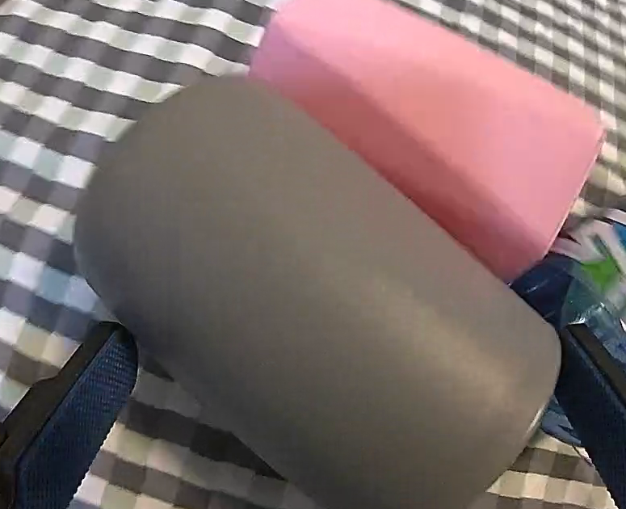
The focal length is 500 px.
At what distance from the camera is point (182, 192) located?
9.2 cm

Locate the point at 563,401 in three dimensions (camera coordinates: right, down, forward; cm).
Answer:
(5.6, 3.5, 10.0)

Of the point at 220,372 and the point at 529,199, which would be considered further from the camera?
the point at 529,199

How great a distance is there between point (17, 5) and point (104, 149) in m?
0.086

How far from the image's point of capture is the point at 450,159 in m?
0.122

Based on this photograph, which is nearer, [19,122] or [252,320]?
[252,320]

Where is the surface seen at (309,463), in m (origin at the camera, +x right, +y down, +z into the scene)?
(-0.001, 0.041, 0.091)

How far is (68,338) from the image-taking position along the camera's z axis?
0.138 meters

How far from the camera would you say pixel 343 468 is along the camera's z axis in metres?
0.088

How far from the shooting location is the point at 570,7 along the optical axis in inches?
8.73

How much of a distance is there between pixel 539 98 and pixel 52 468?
0.141 meters

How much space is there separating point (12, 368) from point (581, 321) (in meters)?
0.161

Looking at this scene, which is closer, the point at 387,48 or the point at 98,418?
the point at 98,418

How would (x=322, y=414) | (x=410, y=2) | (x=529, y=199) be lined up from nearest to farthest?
(x=322, y=414)
(x=529, y=199)
(x=410, y=2)

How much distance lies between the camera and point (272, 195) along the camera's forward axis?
9.2 cm

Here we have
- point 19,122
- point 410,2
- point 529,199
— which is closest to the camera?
point 529,199

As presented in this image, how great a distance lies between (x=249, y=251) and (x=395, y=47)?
74 mm

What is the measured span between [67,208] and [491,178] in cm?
12.9

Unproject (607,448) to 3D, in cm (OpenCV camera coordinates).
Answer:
(5.5, 3.9, 7.8)

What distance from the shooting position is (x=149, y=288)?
0.095 metres

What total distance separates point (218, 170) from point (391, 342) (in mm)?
45

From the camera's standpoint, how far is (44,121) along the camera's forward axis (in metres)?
0.152

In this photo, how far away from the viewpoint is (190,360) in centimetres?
9.7
